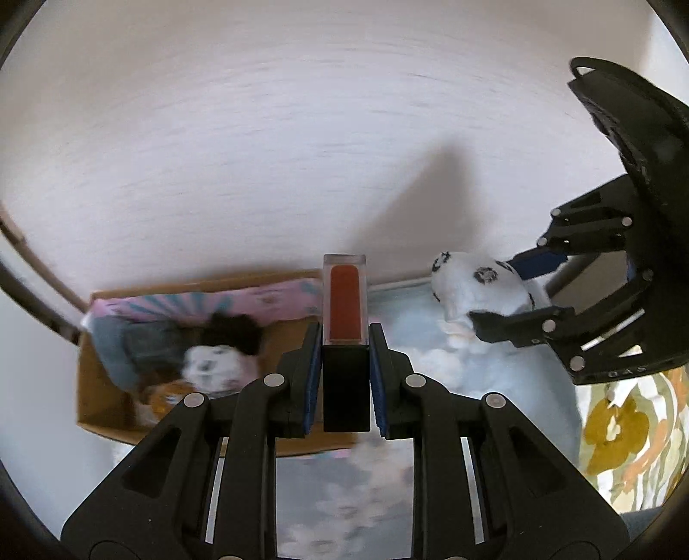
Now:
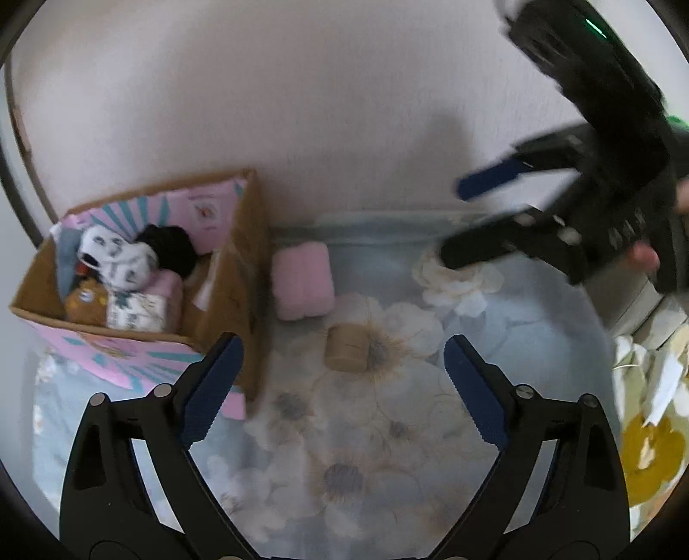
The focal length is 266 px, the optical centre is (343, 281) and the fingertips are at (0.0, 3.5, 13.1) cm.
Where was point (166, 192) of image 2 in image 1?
[228, 291]
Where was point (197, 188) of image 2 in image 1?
[261, 286]
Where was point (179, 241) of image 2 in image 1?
[247, 325]
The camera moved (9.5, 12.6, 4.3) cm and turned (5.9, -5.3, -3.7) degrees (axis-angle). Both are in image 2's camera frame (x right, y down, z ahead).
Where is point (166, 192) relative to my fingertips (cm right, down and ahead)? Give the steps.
In image 1: (228, 291)
Lens distortion: too large to triangulate
Depth by eye ≈ 23.6 cm
Right of the camera ≈ -19.8 cm
Down from the camera ≈ -9.9 cm
From the fingertips = (right, down, depth) − fingertips = (-19.8, -9.9, 23.6) − (0.0, 3.5, 13.1) = (-19.8, -13.4, 10.5) cm
Between the fingers? no
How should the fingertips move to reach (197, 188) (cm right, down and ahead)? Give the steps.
In image 1: (261, 286)
Lens distortion: too large to triangulate
Depth by eye ≈ 24.5 cm
Right of the camera ≈ -16.0 cm
Down from the camera ≈ -10.1 cm
From the fingertips = (right, down, depth) − fingertips = (-16.0, -10.1, 24.5) − (0.0, 3.5, 13.1) = (-16.0, -13.6, 11.4) cm
Between the fingers? no
